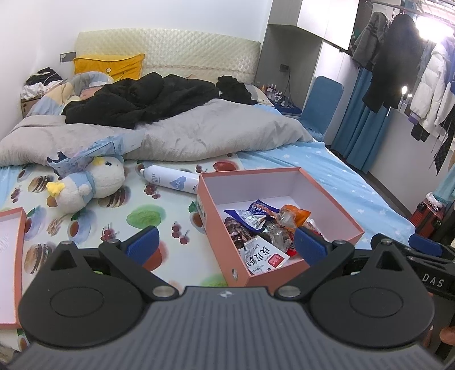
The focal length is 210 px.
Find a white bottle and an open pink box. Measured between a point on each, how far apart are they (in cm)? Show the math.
White bottle: at (170, 179), depth: about 61.5 cm
Open pink box: at (335, 205), depth: about 53.0 cm
Offset in the image plane: about 47.3 cm
Depth offset = 61.5 - 53.0 = 8.5 cm
Distance = sqrt(offset in the image plane^2 + depth offset^2) = sqrt(47.3^2 + 8.5^2) = 48.1 cm
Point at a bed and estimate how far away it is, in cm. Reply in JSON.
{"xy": [326, 159], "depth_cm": 102.6}
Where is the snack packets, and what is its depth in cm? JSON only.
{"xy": [264, 224], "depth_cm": 52.8}
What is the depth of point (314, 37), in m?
1.642
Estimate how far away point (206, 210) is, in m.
0.501
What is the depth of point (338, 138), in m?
2.450
